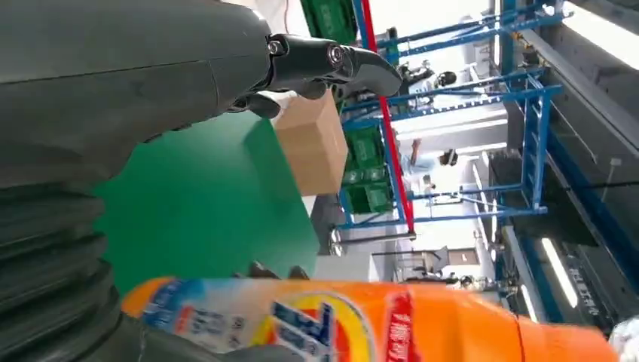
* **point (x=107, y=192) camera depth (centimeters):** 33.3
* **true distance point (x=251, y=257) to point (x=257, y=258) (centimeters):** 2.1
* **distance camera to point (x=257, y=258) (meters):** 0.598
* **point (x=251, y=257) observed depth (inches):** 22.8
